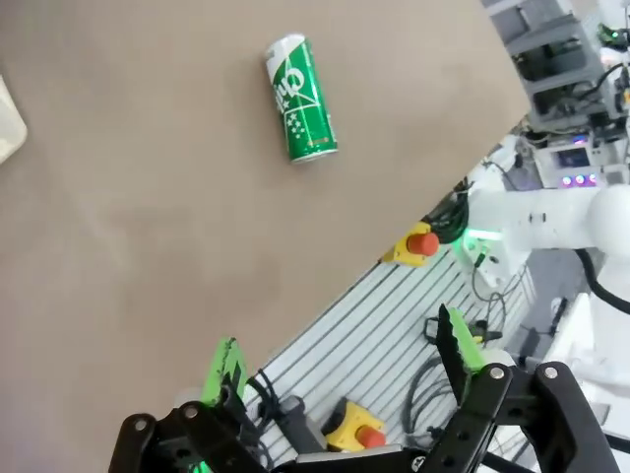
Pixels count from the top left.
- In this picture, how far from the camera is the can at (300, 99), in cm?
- 33.9 centimetres.
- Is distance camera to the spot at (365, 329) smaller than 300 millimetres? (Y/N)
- N.
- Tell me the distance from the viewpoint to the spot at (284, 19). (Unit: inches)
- 14.9 inches.
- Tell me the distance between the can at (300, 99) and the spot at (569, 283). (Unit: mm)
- 3231 millimetres.
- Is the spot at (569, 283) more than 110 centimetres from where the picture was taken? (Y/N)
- Y.
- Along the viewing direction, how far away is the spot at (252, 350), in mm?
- 372 millimetres.
